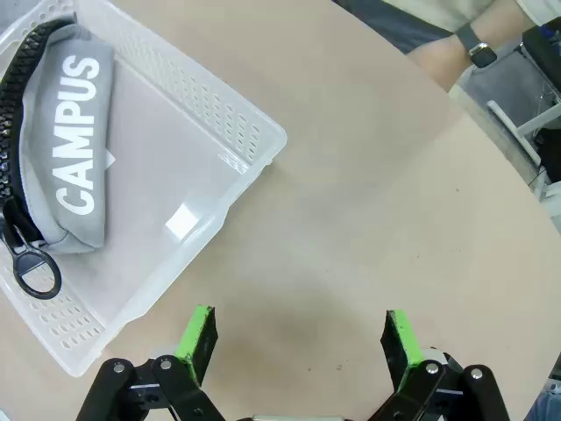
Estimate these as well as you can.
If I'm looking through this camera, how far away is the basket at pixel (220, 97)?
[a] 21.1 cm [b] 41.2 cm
a
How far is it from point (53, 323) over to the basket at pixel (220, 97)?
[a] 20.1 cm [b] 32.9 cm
a
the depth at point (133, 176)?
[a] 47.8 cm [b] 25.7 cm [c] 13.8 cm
b
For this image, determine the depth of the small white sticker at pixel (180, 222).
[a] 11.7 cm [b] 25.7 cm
b
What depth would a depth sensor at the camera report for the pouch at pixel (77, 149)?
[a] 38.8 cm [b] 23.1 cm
b
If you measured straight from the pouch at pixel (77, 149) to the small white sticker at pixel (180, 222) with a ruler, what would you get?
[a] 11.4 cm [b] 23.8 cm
a
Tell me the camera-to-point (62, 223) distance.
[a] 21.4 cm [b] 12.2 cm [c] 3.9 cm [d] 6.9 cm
a
